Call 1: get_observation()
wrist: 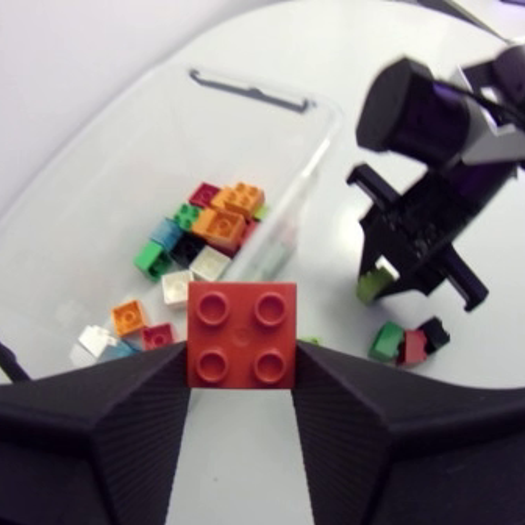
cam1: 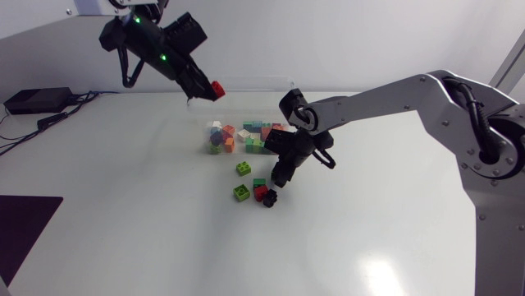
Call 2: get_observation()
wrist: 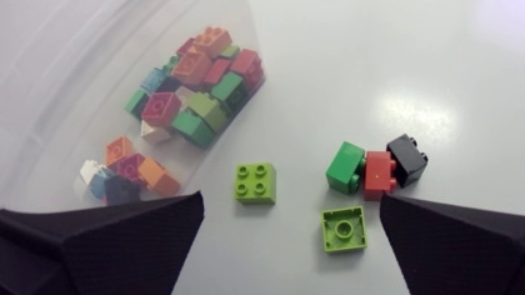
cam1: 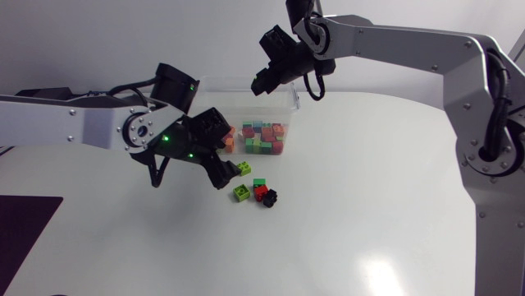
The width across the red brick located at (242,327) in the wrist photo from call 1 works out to 0.03 metres.
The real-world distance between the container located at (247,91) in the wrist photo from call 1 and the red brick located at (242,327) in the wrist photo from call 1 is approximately 0.24 metres.
